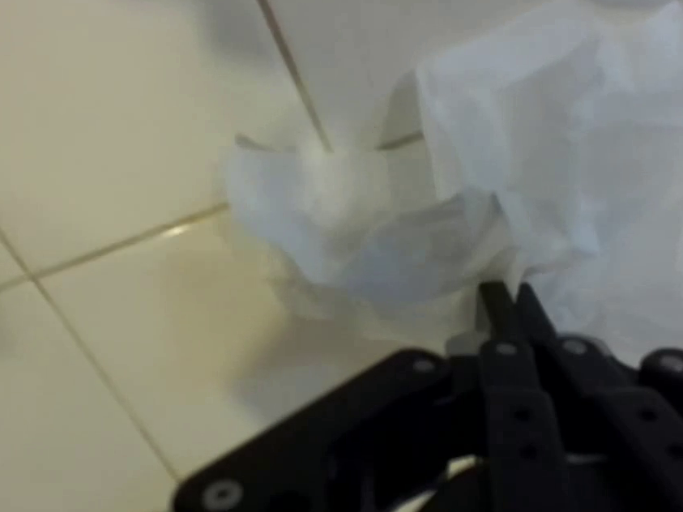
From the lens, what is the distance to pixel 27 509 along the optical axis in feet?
0.853

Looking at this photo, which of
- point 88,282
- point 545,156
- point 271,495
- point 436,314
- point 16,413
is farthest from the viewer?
point 16,413

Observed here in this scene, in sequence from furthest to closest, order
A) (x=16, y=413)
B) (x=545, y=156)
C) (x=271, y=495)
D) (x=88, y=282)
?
(x=16, y=413) > (x=88, y=282) > (x=545, y=156) > (x=271, y=495)

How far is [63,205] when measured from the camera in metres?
0.193

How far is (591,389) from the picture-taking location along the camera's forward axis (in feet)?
0.343

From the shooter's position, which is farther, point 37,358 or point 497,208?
point 37,358

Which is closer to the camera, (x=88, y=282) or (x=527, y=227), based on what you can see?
(x=527, y=227)

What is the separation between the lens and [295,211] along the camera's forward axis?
0.589 feet

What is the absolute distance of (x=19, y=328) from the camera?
0.712 ft

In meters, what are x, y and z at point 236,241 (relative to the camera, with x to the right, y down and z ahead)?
(-0.033, -0.004, 0.191)

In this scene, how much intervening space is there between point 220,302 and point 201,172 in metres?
0.045

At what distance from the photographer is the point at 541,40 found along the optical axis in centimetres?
14.9

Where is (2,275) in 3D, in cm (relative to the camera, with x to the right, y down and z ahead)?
(-11.1, 0.7, 20.8)

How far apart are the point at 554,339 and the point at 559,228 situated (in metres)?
0.040

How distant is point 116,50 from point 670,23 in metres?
0.146

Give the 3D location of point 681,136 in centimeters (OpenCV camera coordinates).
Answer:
(9.1, -3.2, 15.0)

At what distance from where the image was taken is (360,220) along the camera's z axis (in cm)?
17.8

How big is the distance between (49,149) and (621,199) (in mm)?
166

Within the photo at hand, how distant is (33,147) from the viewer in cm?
18.6

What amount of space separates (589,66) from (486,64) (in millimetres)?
26

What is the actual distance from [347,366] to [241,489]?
0.388 feet

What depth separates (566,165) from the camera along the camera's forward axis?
153 millimetres
